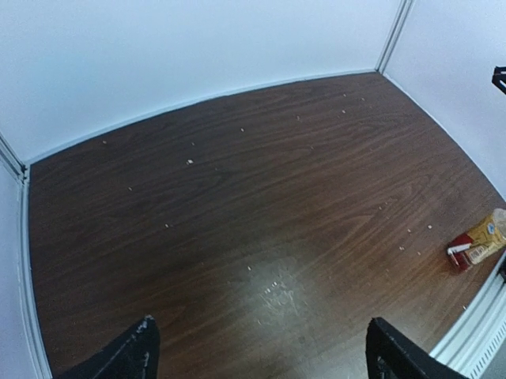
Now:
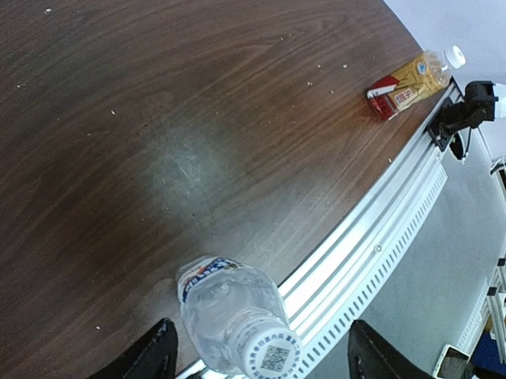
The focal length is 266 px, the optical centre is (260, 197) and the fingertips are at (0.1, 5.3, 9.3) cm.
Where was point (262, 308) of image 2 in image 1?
out of view
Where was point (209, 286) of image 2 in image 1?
out of view
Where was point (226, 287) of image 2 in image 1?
out of view
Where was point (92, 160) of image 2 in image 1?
[230, 303]
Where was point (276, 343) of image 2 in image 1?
out of view
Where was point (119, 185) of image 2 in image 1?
[250, 326]
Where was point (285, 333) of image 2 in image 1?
out of view
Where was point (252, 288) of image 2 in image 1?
out of view
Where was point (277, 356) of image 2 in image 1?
out of view
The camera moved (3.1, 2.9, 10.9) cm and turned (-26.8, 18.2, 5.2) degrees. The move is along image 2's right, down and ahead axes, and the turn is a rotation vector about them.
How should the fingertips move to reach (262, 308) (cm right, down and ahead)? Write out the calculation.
Match in image 1: out of view, so can't triangulate
Depth by eye ≈ 13.2 cm
Right of the camera ≈ 0.1 cm
Down from the camera ≈ 5.8 cm
From the fingertips = (right, down, depth) − fingertips = (0.1, 5.8, 13.2) − (0.1, 5.3, 9.3) = (0.0, 0.5, 3.9) cm
Between the fingers? no
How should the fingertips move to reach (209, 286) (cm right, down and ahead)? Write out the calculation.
Match in image 1: out of view, so can't triangulate
Depth by eye ≈ 14.9 cm
Right of the camera ≈ -3.0 cm
Down from the camera ≈ 5.2 cm
From the fingertips = (right, down, depth) − fingertips = (-3.0, 5.2, 14.9) − (0.1, 5.3, 9.3) = (-3.1, -0.1, 5.6) cm
Between the fingers? no
